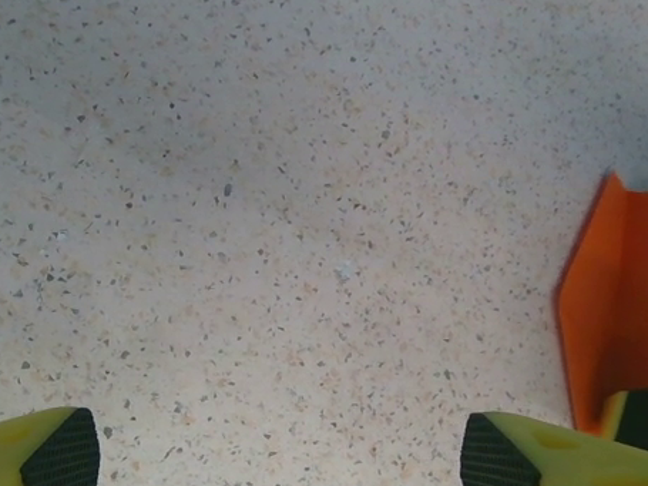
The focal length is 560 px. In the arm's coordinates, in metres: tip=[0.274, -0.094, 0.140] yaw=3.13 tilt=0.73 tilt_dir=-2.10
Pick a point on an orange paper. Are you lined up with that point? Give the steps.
Orange paper: pixel (644, 277)
Going straight down, the gripper lands at: (143, 367)
Offset right in the image ≈ 0.274 m
Offset up in the image ≈ 0.041 m
Image right, in the arm's axes = (cos(yaw), sin(yaw)) = (cos(3.13), sin(3.13)) = (-1.000, 0.012)
Image up, in the arm's axes = (-sin(yaw), cos(yaw)) = (-0.012, -1.000)
Move = offset right * image right + offset up * image up = 0.274 * (-1.000, 0.012) + 0.041 * (-0.012, -1.000) = (-0.274, -0.038) m
New position = tip + move = (0.274, -0.094) + (-0.274, -0.038) = (0.000, -0.132) m
Length of the move = sqrt((-0.274)^2 + (-0.038)^2) = 0.277 m
Lined up (within 0.02 m)? 0.277 >= 0.02, so no
